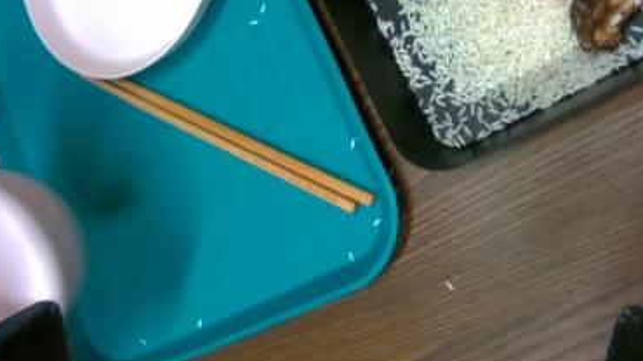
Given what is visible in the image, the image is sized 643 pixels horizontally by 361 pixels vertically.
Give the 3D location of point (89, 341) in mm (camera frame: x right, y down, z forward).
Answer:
(-179, 123, 453)

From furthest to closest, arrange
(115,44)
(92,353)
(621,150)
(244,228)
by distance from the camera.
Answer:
(92,353), (115,44), (244,228), (621,150)

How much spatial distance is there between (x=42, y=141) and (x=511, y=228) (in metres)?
0.367

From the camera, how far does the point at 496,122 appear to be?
29.5cm

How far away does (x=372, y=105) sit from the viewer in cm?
31.4

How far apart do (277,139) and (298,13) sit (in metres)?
0.080

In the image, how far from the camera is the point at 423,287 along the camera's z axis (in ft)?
1.076

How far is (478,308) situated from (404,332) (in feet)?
0.157

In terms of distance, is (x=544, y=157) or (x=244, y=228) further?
(x=244, y=228)

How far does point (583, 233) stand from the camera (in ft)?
0.934

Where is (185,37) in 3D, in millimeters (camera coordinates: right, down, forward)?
(-93, -99, 382)

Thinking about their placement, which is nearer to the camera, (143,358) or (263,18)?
(263,18)

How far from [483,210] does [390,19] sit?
11.9 cm

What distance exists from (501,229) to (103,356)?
319mm

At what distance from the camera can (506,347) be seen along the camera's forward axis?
310 millimetres

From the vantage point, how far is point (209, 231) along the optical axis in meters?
0.390

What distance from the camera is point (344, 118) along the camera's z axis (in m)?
0.334

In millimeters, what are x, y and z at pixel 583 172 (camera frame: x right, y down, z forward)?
(132, -4, 281)

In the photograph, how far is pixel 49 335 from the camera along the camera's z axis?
0.309 feet

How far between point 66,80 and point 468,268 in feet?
1.089

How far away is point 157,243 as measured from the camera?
16.26 inches

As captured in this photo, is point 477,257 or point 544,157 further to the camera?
point 477,257

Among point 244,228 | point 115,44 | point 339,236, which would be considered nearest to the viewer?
point 339,236
